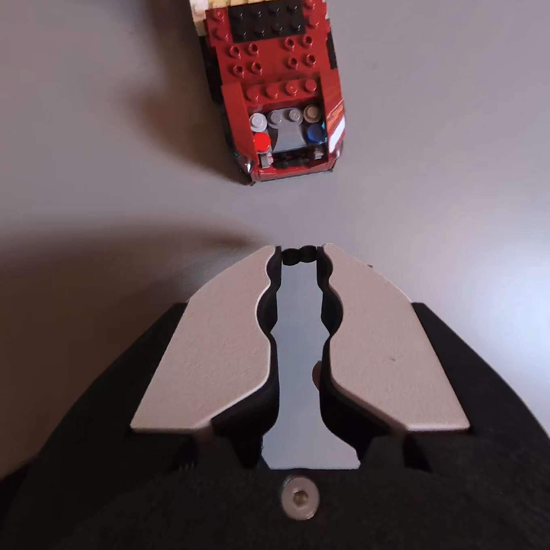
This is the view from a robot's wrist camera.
1. Please report the distance between the lens and the spot at (187, 92). Give it in cm.
Close to 16.9 cm.
2. Hey, which is nearer the camera, the spot at (461, 230) or the small black brick at (299, 256)?
The small black brick at (299, 256).
3. Where along the depth axis is the spot at (213, 398), counting from the camera, in cm?
Around 7.0 cm.
4. Could you check which is nearer to the camera, the spot at (128, 365) or the vehicle at (274, 58)?
the spot at (128, 365)
5. I'd like the distance from the camera to the spot at (236, 374). Give it in cm.
It's roughly 7.5 cm from the lens.
6. Of the two, the spot at (86, 47) and the spot at (220, 356), which one is farther back?
That would be the spot at (86, 47).
7. How far is the small black brick at (299, 256) located from the vehicle at (274, 58), in cm?
Straight line: 8.8 cm.
